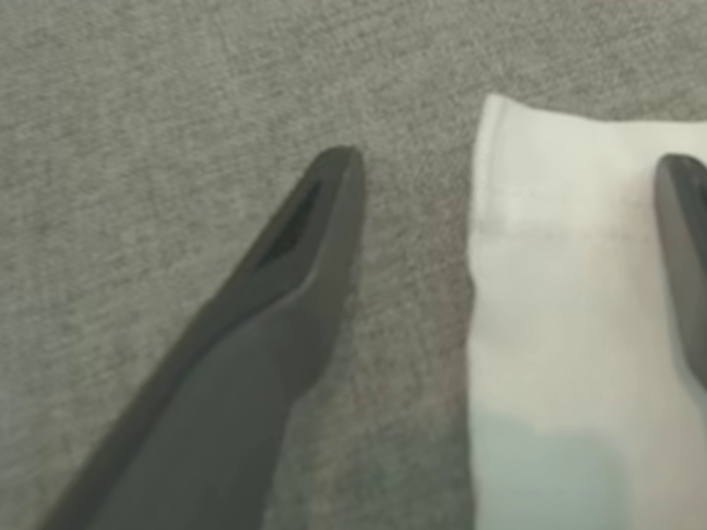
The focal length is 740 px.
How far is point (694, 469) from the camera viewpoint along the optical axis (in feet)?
0.275

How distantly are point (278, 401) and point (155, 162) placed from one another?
1.83 inches

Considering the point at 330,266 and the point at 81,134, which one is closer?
the point at 330,266

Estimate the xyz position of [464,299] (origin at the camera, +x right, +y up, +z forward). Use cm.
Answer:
(1.4, -0.5, 9.7)

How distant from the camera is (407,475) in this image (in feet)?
0.305

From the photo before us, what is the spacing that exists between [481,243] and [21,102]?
0.077m

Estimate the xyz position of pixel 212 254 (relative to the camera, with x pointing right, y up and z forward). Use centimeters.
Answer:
(-1.9, 0.2, 10.7)

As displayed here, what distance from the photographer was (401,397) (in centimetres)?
9.6

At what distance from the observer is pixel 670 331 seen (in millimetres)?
90

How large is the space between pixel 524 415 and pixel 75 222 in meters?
0.069

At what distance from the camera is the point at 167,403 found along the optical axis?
0.242 ft

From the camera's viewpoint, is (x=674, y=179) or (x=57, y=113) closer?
(x=674, y=179)

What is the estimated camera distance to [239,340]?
79mm

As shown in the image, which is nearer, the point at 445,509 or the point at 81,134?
the point at 445,509

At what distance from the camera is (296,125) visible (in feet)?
0.364

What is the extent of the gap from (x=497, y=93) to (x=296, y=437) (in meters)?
0.054

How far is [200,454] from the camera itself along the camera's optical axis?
0.242ft

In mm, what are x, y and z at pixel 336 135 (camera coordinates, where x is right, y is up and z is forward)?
(-3, 19, 109)

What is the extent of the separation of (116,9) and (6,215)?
1.49 inches

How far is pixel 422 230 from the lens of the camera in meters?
0.101

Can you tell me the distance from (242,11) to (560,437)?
82mm
